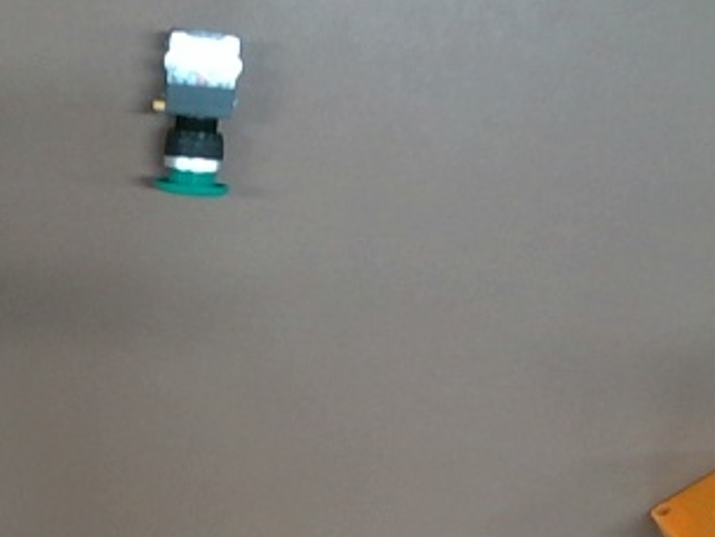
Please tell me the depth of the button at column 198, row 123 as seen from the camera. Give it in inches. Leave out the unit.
17.3
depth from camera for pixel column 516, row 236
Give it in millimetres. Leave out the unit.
504
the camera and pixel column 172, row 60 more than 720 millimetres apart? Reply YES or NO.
NO.
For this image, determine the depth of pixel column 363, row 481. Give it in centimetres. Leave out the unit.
52.7
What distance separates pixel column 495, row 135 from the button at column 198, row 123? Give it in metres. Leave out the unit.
0.154
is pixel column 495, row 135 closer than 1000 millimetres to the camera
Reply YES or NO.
YES.
